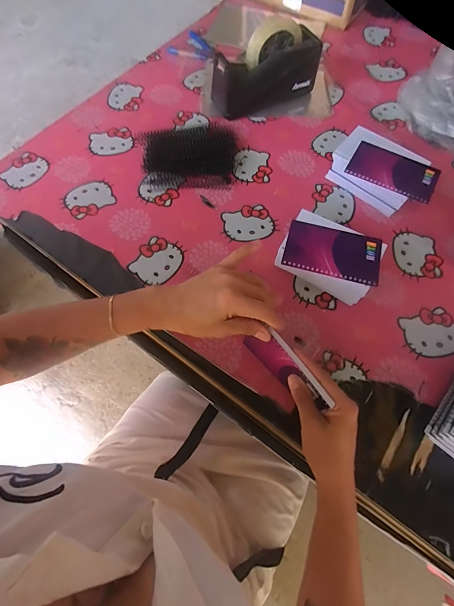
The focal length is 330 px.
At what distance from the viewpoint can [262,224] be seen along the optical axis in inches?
21.51

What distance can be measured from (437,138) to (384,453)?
0.574 metres

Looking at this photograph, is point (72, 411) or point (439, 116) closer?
point (439, 116)

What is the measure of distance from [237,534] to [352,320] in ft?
1.172

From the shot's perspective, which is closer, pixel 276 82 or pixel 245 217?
pixel 245 217

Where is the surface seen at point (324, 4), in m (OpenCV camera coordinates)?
(0.236, -0.726, 0.797)

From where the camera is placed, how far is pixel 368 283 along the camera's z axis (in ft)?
1.426

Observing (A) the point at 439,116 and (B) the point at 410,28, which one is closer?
(A) the point at 439,116

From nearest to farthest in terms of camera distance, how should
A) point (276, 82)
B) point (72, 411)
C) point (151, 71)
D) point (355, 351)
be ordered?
point (355, 351) < point (276, 82) < point (151, 71) < point (72, 411)

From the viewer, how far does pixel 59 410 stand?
4.197 feet

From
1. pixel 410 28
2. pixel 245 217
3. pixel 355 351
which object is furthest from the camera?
pixel 410 28

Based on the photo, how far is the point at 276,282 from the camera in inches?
19.48

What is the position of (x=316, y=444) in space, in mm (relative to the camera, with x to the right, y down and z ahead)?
(96, 152, 351)

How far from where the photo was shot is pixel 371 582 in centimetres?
106.4

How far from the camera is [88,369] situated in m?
1.338

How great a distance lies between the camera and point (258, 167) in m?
0.601

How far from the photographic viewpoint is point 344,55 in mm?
763

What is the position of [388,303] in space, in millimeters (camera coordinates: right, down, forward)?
(241, 0, 488)

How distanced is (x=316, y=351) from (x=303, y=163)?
1.181 ft

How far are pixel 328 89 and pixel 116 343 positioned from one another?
45.06 inches

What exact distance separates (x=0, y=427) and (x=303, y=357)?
4.521 ft

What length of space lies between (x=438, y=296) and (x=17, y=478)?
552mm

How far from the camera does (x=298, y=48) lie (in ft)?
2.022
